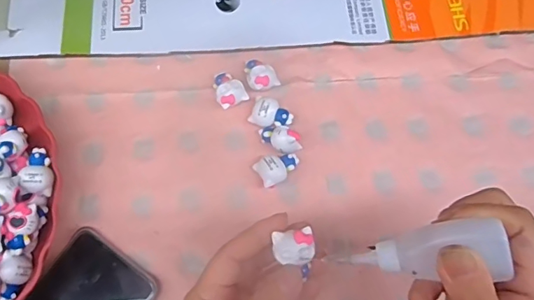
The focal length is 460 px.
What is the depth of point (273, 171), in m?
0.363
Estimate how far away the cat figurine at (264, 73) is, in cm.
40.6
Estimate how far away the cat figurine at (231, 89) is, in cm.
39.8
